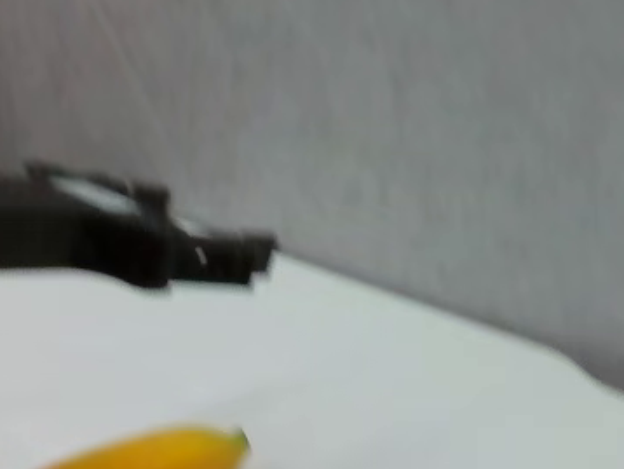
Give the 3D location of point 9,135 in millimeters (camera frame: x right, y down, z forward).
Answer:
(-335, -110, 1162)

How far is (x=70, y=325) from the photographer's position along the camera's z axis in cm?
71.6

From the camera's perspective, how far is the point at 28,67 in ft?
3.603

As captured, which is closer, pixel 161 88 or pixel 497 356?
pixel 497 356

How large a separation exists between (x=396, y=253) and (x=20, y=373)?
0.950ft

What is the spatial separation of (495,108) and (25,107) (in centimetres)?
60.9

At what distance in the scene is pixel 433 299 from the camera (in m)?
0.775

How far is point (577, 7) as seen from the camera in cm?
63.5

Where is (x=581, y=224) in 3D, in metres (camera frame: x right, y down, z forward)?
(0.170, -0.007, 0.671)

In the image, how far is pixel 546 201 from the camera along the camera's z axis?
68.5cm

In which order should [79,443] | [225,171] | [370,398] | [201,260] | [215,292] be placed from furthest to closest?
[225,171]
[215,292]
[370,398]
[79,443]
[201,260]

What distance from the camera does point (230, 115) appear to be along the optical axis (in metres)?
0.888

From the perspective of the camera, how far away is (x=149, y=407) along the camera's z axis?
23.83 inches

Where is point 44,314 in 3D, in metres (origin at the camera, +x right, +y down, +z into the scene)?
(-0.185, 0.055, 0.730)

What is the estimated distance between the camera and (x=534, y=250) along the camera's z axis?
70.1cm

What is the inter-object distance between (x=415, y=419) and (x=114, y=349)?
202mm

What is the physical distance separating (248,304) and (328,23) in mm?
217

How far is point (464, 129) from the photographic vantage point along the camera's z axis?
71.7 centimetres

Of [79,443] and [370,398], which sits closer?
[79,443]

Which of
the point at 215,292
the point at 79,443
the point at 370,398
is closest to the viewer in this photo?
the point at 79,443

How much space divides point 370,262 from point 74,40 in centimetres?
41.3

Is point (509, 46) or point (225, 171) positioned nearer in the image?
point (509, 46)
